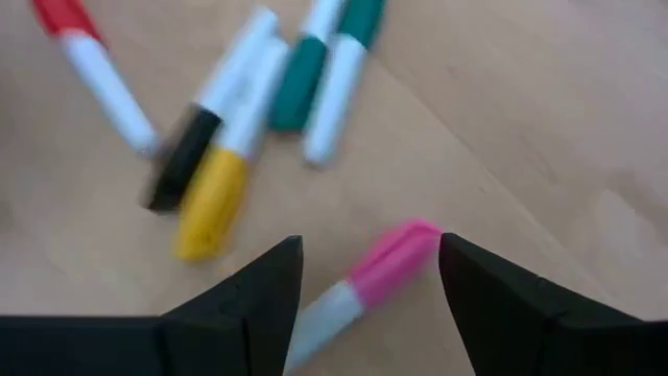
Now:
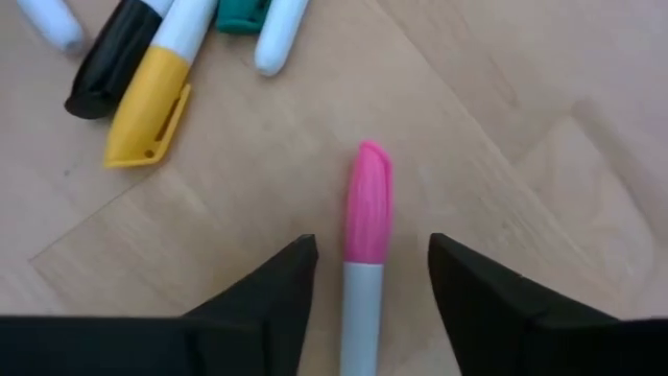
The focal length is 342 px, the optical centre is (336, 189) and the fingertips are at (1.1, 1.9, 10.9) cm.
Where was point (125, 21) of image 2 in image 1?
[196, 130]
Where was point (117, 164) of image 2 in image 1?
[187, 253]
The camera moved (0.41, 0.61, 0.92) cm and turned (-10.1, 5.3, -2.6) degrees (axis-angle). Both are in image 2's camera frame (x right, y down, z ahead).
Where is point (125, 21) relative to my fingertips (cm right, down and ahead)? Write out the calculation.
Same point in image 1: (196, 130)
Lens distortion: small
Without the rotation = (196, 130) rotated by (10.1, -5.3, 2.6) degrees = (154, 53)
Disparity in y = 53 - 21 = 32 px
Pixels from centre = 53 - 189 = -136 px
Depth = (focal length * move down - pixels from centre * move ahead) / disparity = (342 * 0.61 - (-136) * 0.92) / 32 = (208.62 - (-125.12)) / 32 = 333.74 / 32 = 10.4 cm
Right of the camera = (x - centre x) * depth / focal length = (125 - 336) * 10.4 / 342 = -6.4 cm
Down from the camera = (y - centre y) * depth / focal length = (21 - 189) * 10.4 / 342 = -5.1 cm
Offset = (right, down, depth) - fingertips = (-6.4, -5.1, 10.4) - (1.1, 1.9, 10.9) = (-7.5, -7.0, -0.5) cm
If I closed now, would that point be between the fingertips? no
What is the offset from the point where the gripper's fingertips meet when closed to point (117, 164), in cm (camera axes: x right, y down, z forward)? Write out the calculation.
Same point in image 1: (187, 253)
Lens distortion: small
Without the rotation = (187, 253) rotated by (10.1, -5.3, 2.6) degrees = (149, 186)
Disparity in x = 149 - 117 = 32 px
Pixels from centre = 149 - 336 = -187 px
Depth = (focal length * move right - pixels from centre * move ahead) / disparity = (342 * 0.41 - (-187) * 0.92) / 32 = (140.22 - (-172.04)) / 32 = 312.26 / 32 = 9.8 cm
Right of the camera = (x - centre x) * depth / focal length = (117 - 336) * 9.8 / 342 = -6.3 cm
Down from the camera = (y - centre y) * depth / focal length = (164 - 189) * 9.8 / 342 = -0.7 cm
Offset = (right, down, depth) - fingertips = (-6.3, -0.7, 9.8) - (1.1, 1.9, 10.9) = (-7.4, -2.6, -1.1) cm
If I closed now, would that point be between the fingertips? no
